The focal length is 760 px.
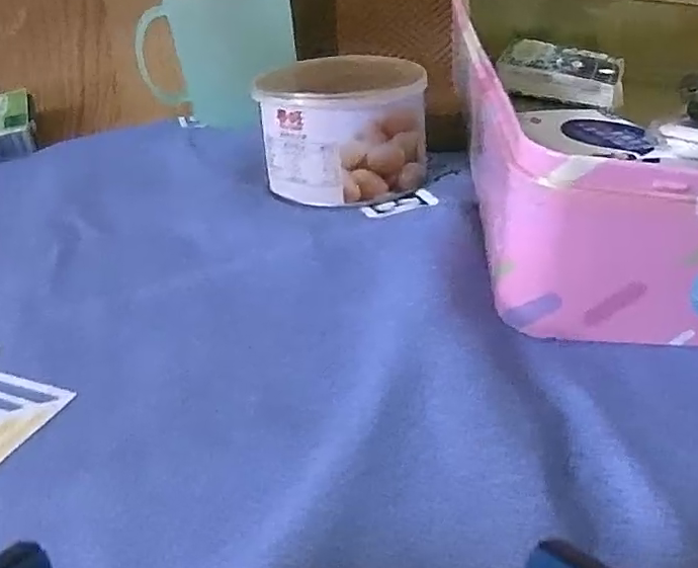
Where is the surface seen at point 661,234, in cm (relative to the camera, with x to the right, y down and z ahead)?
(10.3, -1.8, 23.4)

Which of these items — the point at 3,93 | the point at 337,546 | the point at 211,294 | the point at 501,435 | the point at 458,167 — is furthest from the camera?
the point at 3,93

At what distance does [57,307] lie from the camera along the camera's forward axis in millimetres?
298

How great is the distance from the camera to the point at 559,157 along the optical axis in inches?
9.02

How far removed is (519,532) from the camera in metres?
0.193

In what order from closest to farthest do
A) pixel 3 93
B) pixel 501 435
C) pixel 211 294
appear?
pixel 501 435
pixel 211 294
pixel 3 93

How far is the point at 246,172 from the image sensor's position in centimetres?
40.0

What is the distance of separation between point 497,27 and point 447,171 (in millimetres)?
167

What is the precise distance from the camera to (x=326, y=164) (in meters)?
0.347

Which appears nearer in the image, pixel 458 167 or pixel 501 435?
pixel 501 435

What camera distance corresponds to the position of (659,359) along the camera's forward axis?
25.3 centimetres

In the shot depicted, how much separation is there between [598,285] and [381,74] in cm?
17.0

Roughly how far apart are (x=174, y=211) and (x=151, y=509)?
0.638 feet

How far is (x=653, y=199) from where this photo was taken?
0.227 m

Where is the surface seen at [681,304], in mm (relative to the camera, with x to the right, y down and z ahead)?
(118, 5, 249)

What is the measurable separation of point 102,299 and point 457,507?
17.5 centimetres

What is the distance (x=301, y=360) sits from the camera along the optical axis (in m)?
0.257

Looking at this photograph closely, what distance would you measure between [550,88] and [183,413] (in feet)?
1.057

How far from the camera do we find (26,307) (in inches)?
11.79

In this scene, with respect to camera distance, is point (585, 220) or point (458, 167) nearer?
point (585, 220)

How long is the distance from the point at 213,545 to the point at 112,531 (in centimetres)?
3.0

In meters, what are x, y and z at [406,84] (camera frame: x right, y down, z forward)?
(0.027, -0.094, 0.346)
